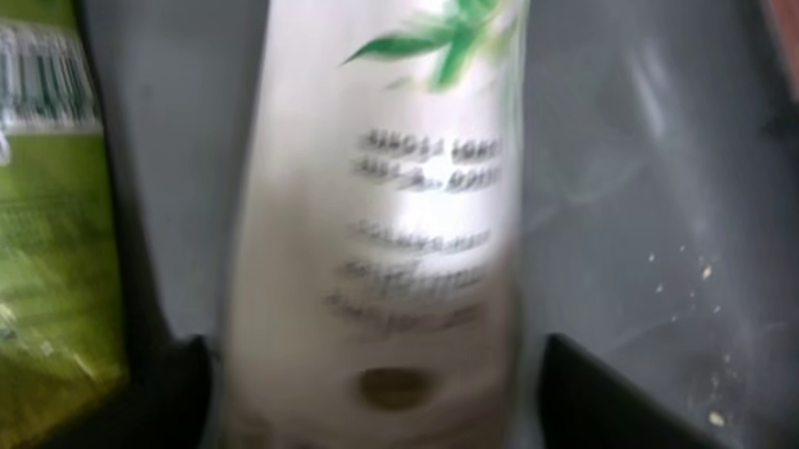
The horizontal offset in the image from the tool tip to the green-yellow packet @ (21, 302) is 6.1 cm left.
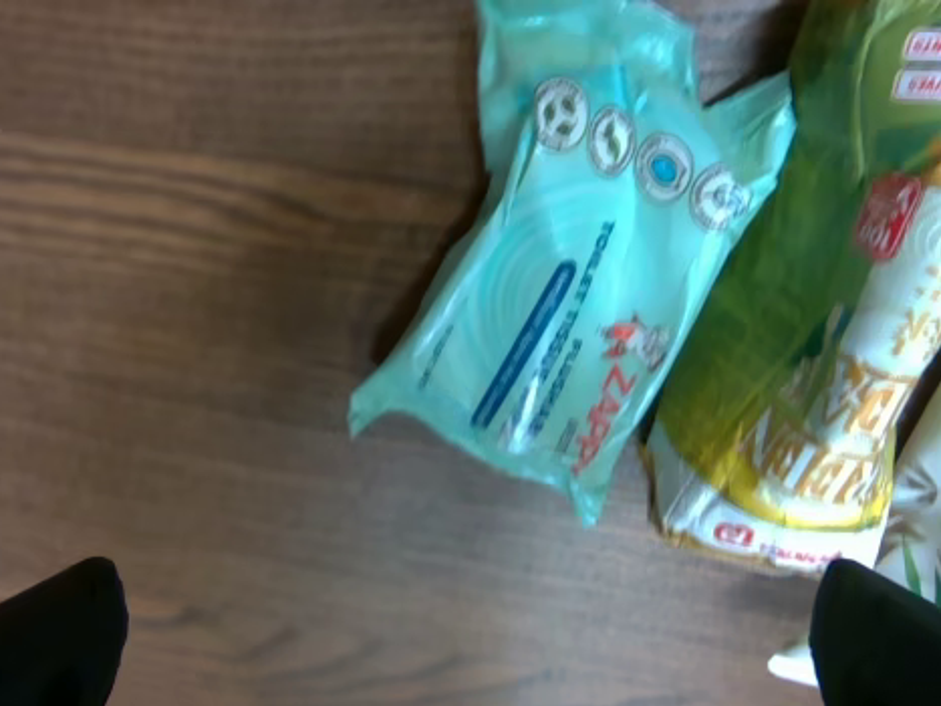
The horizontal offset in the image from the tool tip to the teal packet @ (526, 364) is 1.8 cm right.
